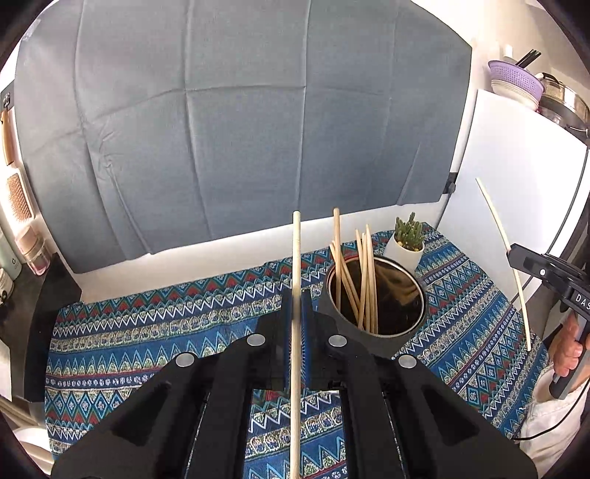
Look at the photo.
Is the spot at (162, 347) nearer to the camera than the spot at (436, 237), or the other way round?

The spot at (162, 347).

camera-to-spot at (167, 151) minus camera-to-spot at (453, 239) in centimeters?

About -44.4 cm.

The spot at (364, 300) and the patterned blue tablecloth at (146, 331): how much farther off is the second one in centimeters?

About 6.6 cm.

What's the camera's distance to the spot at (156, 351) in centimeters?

About 27.0 cm.

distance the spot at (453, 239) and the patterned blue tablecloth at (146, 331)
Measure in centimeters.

About 101.5 cm.

